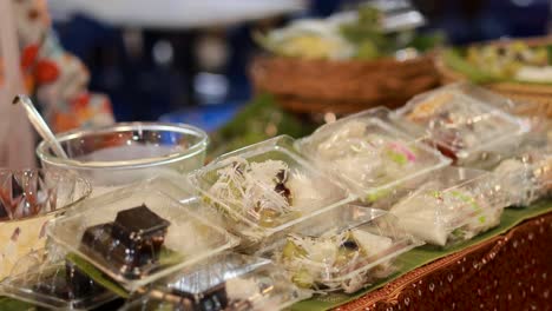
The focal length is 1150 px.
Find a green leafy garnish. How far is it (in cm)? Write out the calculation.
Location: (97, 275)
Opposite edges: (67, 255), (127, 297)
Size in the image = √((127 − 67)² + (297 − 255)²) = 73 px
Real size ≈ 5.5 cm
Depth = focal length × real size / size in the image = 1150 × 5.5 / 73 = 86.6 cm
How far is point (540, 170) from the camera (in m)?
1.132
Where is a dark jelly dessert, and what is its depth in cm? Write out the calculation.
Location: (129, 239)
Opposite edges: (83, 245), (166, 230)
Size in the image = √((166 − 83)² + (245 − 230)²) = 84 px
Real size ≈ 6.4 cm
Depth = focal length × real size / size in the image = 1150 × 6.4 / 84 = 87.6 cm
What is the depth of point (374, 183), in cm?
103.2
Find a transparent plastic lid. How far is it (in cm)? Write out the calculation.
Location: (139, 235)
Opposite edges: (47, 232), (236, 239)
Size in the image = √((236 − 47)² + (239 − 232)²) = 189 px
Real size ≈ 14.3 cm
Depth = focal length × real size / size in the image = 1150 × 14.3 / 189 = 87.0 cm
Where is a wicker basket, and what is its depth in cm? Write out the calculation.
Location: (342, 81)
Opposite edges: (253, 81), (437, 81)
Size in the image = 437 − 253 = 184 px
Real size ≈ 27.7 cm
Depth = focal length × real size / size in the image = 1150 × 27.7 / 184 = 173.1 cm
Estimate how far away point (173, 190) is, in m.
0.944
